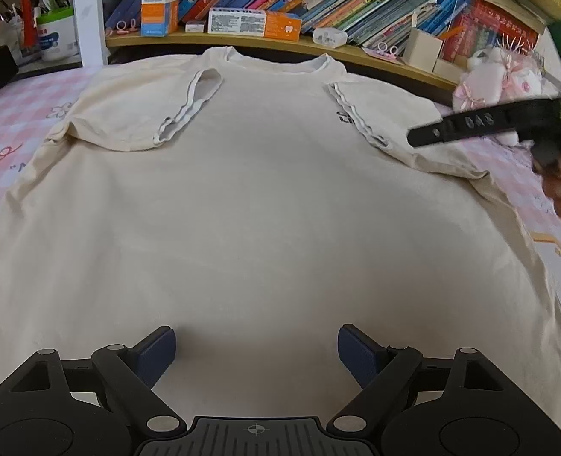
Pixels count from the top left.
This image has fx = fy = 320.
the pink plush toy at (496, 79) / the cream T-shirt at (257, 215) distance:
0.497 m
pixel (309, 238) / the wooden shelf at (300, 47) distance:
0.377 m
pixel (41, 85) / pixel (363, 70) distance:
0.531 m
